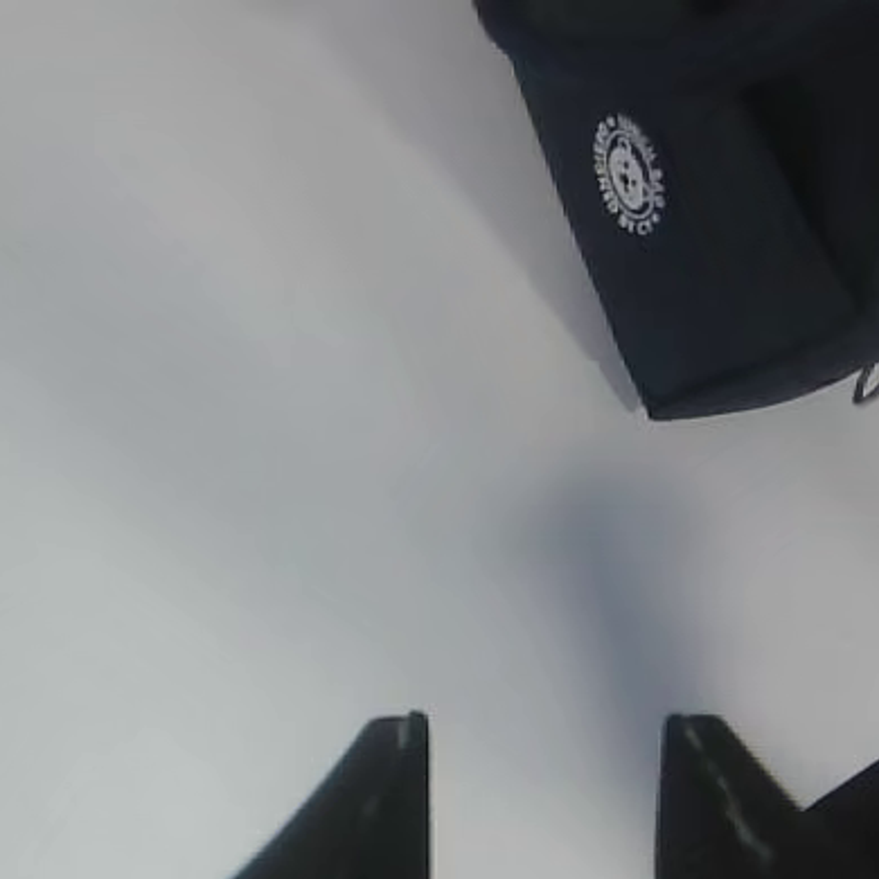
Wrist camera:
Moving straight along its axis, the tool tip reaches the level of the lunch bag located at [821, 203] after 17 cm.
For the TCP to aim directly at the lunch bag located at [821, 203], the required in-plane correction is 6 cm to the right and 5 cm up.
